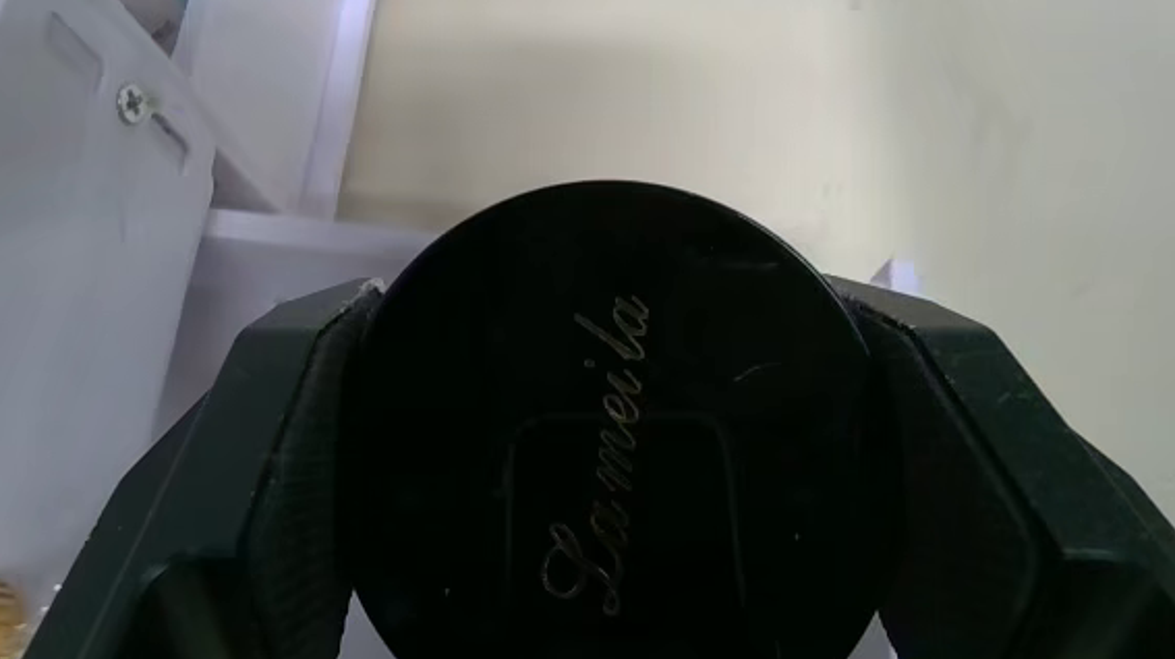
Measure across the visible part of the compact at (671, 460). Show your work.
Real span ≈ 4.9 cm
Edge pixels: (340, 460), (887, 460)
Span in the image = 887 - 340 = 547 px
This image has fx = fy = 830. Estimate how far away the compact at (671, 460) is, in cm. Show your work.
Distance = focal length * real span / span in the image = 830 * 4.9 / 547 = 7.4 cm
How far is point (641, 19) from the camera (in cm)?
21.6
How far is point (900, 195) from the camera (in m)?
0.188
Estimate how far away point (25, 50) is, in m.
0.095
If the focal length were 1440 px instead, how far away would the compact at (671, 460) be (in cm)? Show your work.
Distance = focal length * real span / span in the image = 1440 * 4.9 / 547 = 12.9 cm
